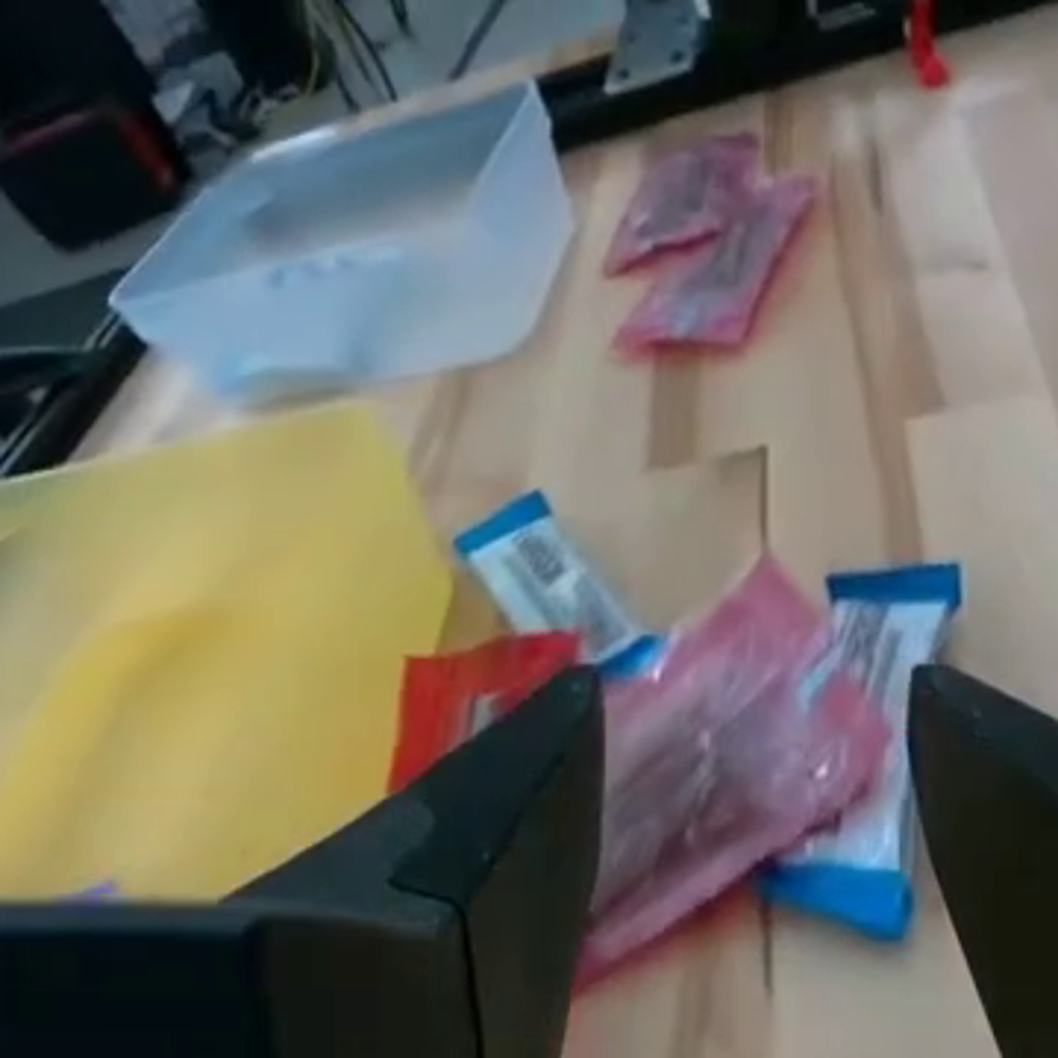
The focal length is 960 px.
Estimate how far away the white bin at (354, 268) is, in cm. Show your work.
Actual size ~ 19.9 cm
Opposite edges: (116, 308), (569, 208)
Apparent size = sqrt((569 - 116)**2 + (308 - 208)**2) = 464 px
Depth = focal length * actual size / apparent size = 960 * 19.9 / 464 = 41.2 cm
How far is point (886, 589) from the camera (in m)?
0.240
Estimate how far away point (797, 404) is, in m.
0.317
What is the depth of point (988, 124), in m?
0.399
